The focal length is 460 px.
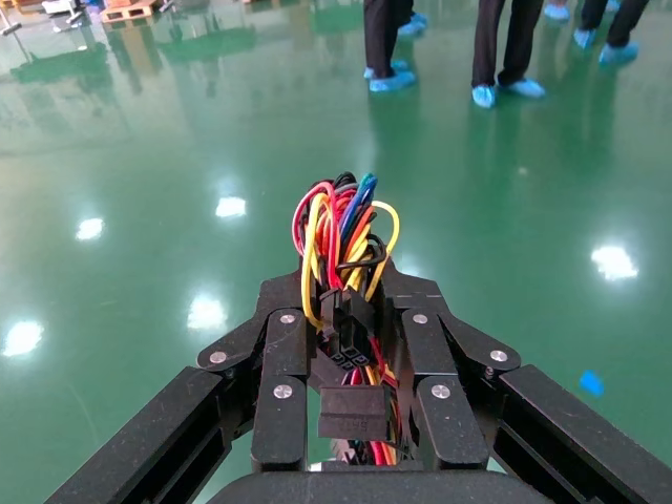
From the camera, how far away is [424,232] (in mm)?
1700

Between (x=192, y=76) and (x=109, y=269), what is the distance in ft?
6.456

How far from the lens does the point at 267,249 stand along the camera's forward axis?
5.736 feet

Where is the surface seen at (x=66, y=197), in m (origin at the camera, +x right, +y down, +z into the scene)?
(-1.339, -0.269, 2.203)

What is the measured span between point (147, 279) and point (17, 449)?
0.674 meters

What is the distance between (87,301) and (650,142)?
2347 millimetres

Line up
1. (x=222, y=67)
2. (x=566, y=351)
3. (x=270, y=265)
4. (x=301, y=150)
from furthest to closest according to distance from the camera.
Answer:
(x=222, y=67) → (x=301, y=150) → (x=270, y=265) → (x=566, y=351)

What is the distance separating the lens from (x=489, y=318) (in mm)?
1381

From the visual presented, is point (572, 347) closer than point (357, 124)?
Yes

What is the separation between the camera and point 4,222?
2106 mm

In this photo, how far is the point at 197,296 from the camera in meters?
1.605

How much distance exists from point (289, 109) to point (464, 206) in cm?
130.7

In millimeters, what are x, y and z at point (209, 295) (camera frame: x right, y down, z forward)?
(-451, 155, 1605)

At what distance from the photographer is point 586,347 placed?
1278mm

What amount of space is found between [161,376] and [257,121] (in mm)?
1643

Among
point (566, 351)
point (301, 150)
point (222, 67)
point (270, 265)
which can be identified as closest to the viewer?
point (566, 351)

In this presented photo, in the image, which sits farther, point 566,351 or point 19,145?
point 19,145

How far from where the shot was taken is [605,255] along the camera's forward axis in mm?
1523

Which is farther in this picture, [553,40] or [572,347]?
[553,40]

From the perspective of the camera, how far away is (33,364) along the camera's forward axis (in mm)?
1451

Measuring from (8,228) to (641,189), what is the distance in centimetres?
268.7

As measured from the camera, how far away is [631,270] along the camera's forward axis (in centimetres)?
146.2

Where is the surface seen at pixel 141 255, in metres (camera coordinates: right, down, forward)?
(-0.784, 0.015, 1.802)
